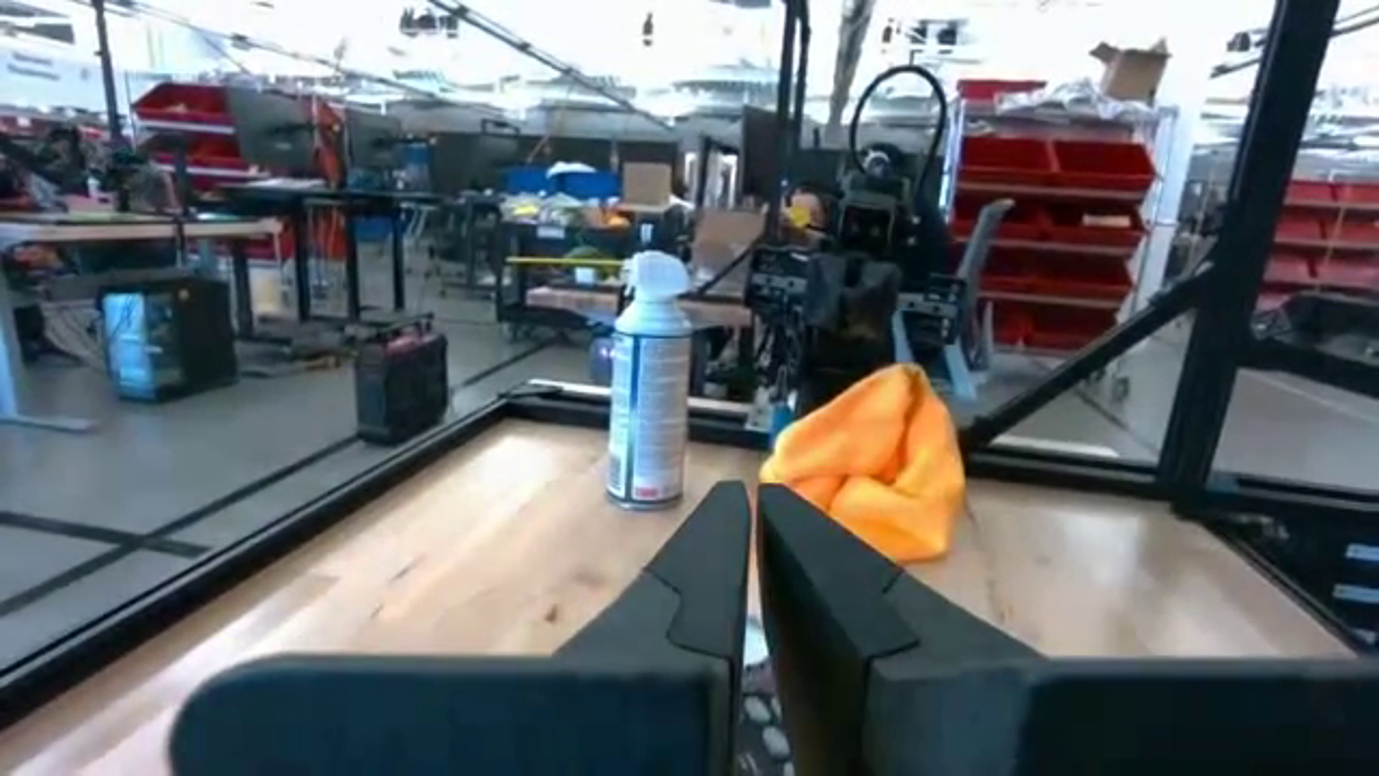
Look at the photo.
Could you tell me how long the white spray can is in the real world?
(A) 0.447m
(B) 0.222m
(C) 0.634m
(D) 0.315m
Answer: B
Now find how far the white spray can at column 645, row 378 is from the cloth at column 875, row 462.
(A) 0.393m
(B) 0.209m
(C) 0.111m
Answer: B
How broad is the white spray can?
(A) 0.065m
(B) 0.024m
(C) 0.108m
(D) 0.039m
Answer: A
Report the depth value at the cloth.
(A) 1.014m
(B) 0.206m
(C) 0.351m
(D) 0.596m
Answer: D
